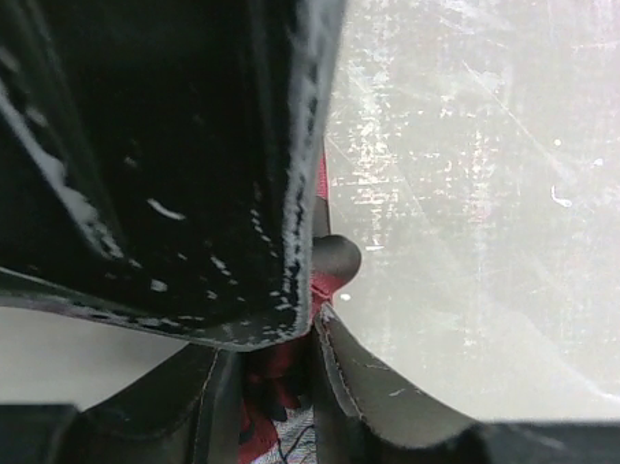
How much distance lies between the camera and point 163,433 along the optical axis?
5.9 cm

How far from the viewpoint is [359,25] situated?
140 millimetres

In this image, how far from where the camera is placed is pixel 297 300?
0.08m

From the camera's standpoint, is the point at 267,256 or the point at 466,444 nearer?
the point at 466,444

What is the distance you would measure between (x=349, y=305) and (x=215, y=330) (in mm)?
84

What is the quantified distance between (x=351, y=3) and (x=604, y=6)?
67mm

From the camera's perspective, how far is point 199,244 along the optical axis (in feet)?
0.20

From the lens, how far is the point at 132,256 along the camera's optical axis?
0.194 ft

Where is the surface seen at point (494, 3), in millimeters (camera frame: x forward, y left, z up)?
(143, -48, 59)

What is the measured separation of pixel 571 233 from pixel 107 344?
0.14 metres

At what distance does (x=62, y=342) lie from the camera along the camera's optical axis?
14.9 centimetres

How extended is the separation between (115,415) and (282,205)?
0.04 m

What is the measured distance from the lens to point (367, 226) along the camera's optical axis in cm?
15.2

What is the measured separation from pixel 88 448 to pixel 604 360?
17.1 cm

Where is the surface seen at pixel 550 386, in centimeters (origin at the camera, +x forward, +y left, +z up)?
(17.1, -7.5, -4.9)

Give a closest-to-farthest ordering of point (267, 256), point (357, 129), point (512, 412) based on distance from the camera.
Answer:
1. point (267, 256)
2. point (357, 129)
3. point (512, 412)

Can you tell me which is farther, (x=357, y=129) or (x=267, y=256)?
(x=357, y=129)

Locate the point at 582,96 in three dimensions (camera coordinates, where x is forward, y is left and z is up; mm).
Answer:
(151, -74, 37)

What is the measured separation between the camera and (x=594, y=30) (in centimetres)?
14.7

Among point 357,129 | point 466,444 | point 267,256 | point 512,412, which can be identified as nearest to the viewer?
point 466,444

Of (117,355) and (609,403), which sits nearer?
(117,355)

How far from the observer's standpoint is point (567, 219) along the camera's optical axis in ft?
0.52
